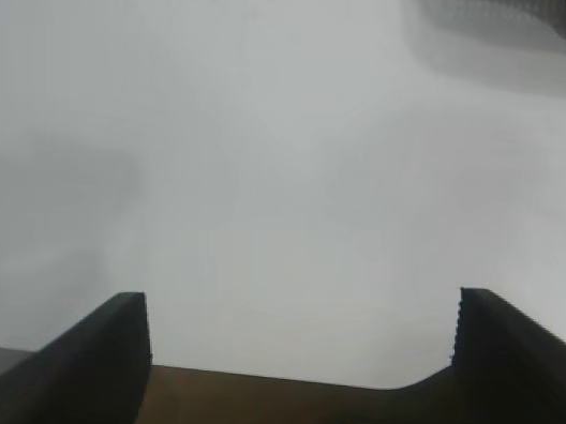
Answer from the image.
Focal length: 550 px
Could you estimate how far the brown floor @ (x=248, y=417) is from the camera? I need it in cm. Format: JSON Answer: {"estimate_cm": 29.2}
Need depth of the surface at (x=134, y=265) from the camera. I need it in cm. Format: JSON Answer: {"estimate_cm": 30.5}
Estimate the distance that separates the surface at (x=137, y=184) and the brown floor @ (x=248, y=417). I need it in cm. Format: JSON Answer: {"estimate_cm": 13.9}
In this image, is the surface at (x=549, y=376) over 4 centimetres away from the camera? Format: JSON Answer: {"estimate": true}
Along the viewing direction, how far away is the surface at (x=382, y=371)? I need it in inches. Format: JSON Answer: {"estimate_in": 11.6}
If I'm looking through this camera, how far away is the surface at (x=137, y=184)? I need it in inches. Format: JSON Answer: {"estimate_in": 12.3}
